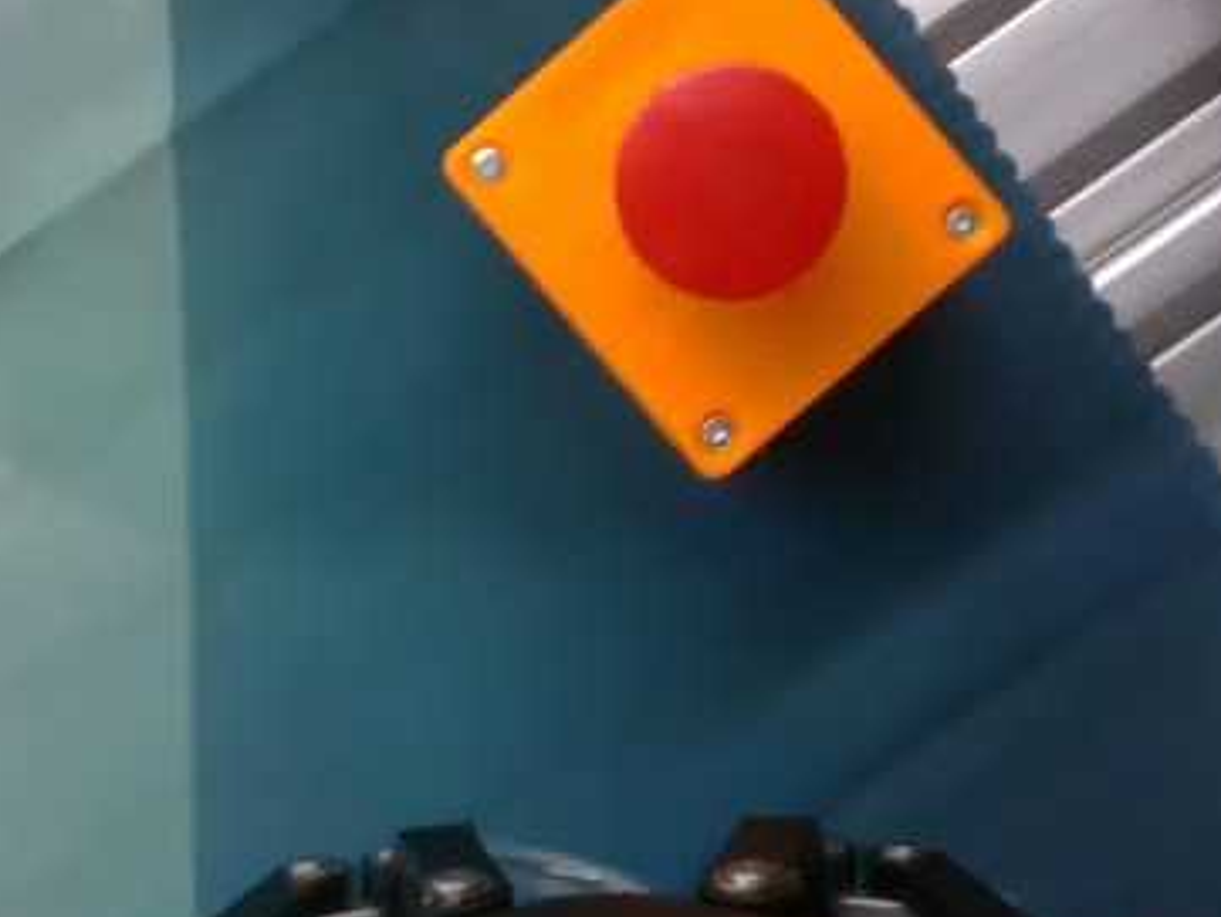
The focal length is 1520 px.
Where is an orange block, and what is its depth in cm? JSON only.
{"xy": [732, 262], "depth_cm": 25.5}
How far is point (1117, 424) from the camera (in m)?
0.338
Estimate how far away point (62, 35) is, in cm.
33.9
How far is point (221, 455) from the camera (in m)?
0.343
